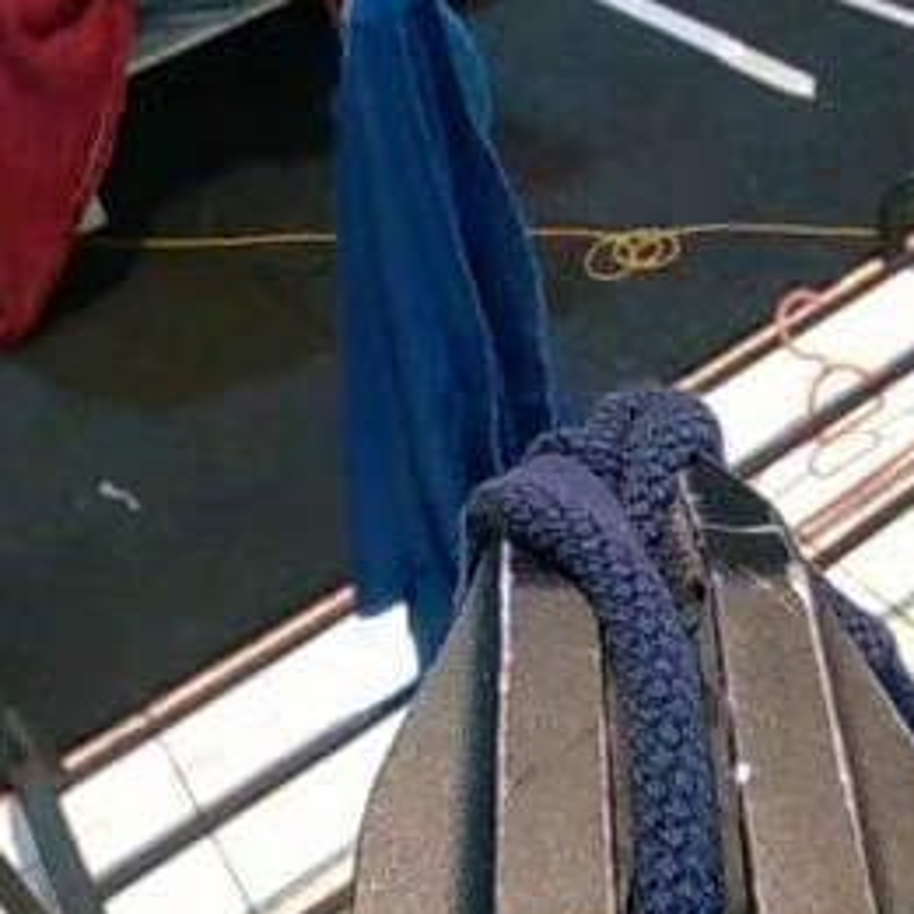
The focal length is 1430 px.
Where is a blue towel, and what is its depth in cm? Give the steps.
Pixel: (435, 309)
Edge pixels: (342, 299), (541, 294)
Apparent span = sqrt((541 - 342)^2 + (299 - 294)^2) = 199 px
Physical span: about 10.8 cm
Distance = focal length * physical span / apparent span = 1430 * 10.8 / 199 = 77.6 cm
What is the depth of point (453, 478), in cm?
78.5
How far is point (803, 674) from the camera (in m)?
0.08
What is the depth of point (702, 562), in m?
0.09
